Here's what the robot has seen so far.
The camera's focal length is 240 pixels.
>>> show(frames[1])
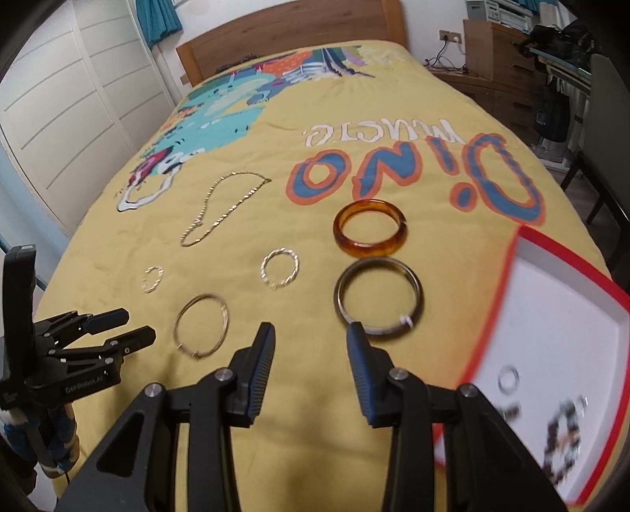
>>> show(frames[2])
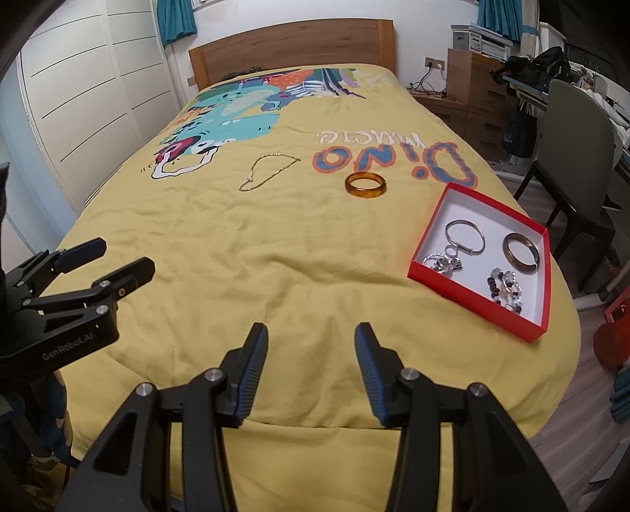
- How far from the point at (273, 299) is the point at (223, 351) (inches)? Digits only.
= 3.4
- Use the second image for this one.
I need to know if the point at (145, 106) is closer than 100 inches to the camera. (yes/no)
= Yes.
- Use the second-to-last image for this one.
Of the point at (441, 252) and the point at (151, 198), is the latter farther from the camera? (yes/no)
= Yes.
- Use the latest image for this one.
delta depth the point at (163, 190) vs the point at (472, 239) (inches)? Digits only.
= 7.7
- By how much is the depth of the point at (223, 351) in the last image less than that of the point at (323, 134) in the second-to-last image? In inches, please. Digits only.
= 5.5
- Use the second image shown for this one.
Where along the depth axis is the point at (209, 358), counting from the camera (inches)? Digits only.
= 9.5
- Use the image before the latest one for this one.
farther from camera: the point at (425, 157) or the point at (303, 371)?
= point at (425, 157)
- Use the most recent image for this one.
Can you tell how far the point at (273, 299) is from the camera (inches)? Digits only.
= 11.2
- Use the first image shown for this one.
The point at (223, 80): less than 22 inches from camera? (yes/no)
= No.
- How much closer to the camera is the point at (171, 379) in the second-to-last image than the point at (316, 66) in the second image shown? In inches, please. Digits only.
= 38.5
